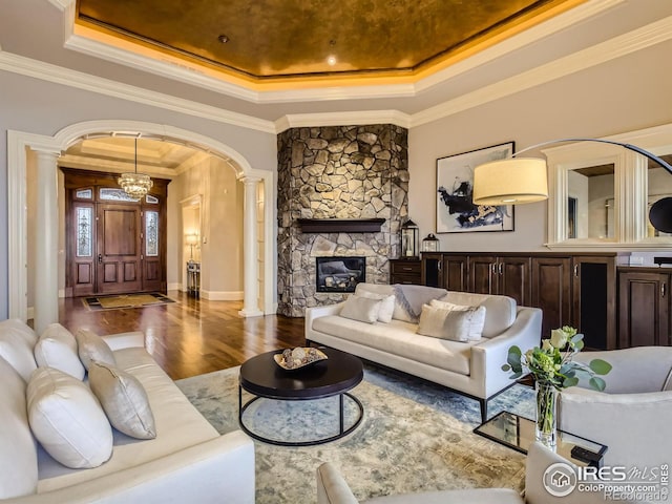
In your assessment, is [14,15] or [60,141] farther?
[60,141]

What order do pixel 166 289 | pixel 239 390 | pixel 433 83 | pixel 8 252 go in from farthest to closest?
pixel 166 289, pixel 433 83, pixel 8 252, pixel 239 390

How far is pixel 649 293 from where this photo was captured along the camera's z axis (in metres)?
3.32

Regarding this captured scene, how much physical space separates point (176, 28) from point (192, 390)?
4.02 metres

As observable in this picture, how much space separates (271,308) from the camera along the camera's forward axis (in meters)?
6.65

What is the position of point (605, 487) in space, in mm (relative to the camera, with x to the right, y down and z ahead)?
(757, 663, 1012)

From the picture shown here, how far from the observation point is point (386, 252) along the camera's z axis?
616 centimetres

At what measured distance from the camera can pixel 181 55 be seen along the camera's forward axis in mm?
4797

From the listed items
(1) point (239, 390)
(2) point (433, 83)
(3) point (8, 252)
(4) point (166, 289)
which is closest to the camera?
(1) point (239, 390)

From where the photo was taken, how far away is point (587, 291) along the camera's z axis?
3.77 meters

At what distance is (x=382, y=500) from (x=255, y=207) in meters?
5.94

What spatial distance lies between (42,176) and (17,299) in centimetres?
150

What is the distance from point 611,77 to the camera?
395cm

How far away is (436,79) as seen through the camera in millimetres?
4984

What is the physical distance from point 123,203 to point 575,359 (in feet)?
33.6

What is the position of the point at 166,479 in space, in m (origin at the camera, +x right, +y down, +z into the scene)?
(-0.54, 0.73, 1.15)

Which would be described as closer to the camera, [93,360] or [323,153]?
[93,360]

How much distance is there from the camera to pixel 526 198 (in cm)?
271

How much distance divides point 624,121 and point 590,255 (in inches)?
60.8

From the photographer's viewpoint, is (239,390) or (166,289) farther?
(166,289)

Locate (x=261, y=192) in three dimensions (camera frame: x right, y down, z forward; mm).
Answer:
(-1391, -1115, 6762)

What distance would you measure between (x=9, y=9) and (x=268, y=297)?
15.9 feet

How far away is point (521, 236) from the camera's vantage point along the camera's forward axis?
4.78 metres
